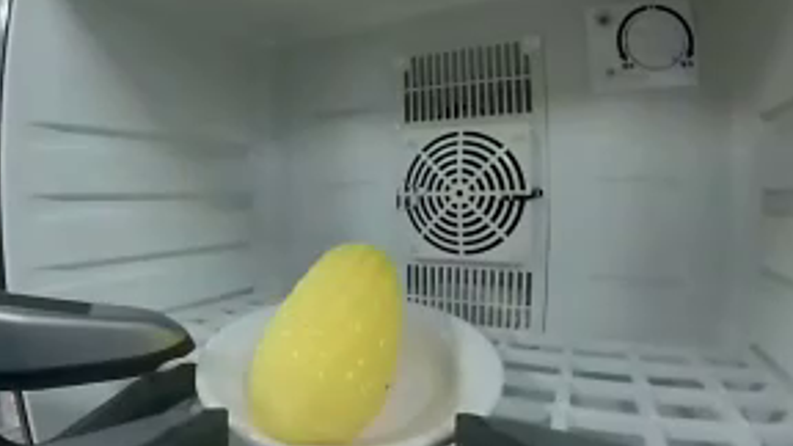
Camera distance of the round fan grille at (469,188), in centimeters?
26.5 centimeters.

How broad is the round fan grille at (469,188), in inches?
3.2 inches.

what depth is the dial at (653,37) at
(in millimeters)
203 millimeters.

